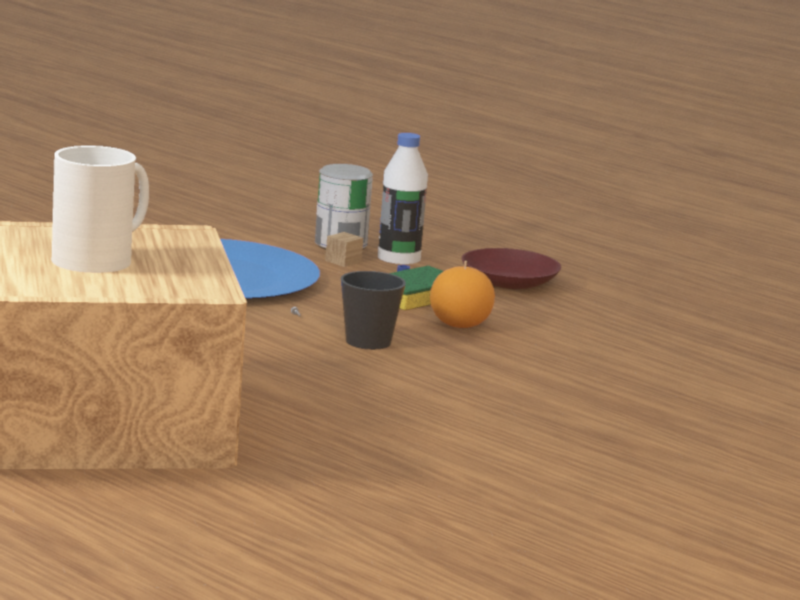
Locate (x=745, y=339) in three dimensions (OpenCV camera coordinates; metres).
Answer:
(0.442, 0.051, 2.738)

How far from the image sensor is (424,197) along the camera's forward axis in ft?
9.612

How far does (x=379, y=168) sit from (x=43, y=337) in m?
1.391

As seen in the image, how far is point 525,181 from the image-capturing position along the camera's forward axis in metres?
3.435

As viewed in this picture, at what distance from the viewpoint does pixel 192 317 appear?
2134 millimetres

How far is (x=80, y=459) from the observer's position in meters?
2.158

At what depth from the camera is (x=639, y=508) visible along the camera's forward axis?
2.177 metres

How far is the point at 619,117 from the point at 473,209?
31.14 inches

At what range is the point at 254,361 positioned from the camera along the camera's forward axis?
2.510 metres

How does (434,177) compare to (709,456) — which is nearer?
(709,456)

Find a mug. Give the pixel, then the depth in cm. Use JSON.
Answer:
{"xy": [96, 208], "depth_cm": 218.2}

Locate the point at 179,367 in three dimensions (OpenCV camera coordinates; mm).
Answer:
(-221, 68, 2148)

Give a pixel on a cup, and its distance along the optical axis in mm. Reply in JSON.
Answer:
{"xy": [371, 307], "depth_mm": 2558}

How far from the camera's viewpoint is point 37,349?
2.112 m

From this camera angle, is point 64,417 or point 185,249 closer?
point 64,417

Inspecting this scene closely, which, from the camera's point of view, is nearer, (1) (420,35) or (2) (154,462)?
(2) (154,462)

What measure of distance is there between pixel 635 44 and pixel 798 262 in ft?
5.428

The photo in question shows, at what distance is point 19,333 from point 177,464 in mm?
214

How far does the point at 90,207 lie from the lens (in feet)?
7.154
